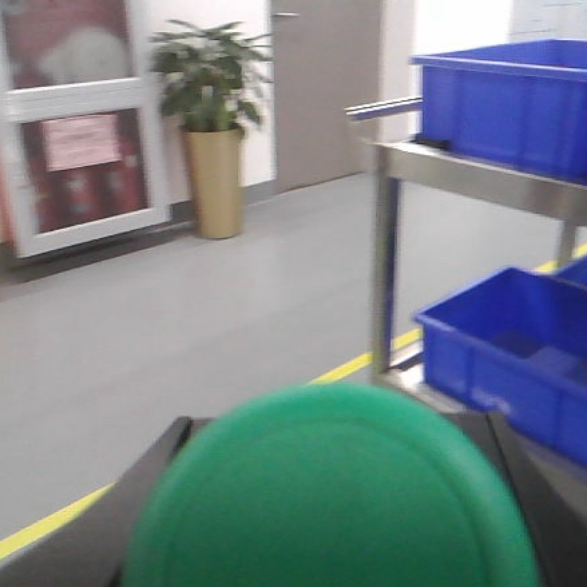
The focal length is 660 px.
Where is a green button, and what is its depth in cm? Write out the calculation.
Position in the image: (328, 535)
Edges: (143, 512), (518, 512)
Apparent size = 518 − 143 = 375 px
Physical size ≈ 4.2 cm
Depth = focal length × physical size / apparent size = 660 × 4.2 / 375 = 7.4 cm
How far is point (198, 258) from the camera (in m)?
3.150
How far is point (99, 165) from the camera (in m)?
2.989
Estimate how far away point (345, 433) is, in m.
0.078
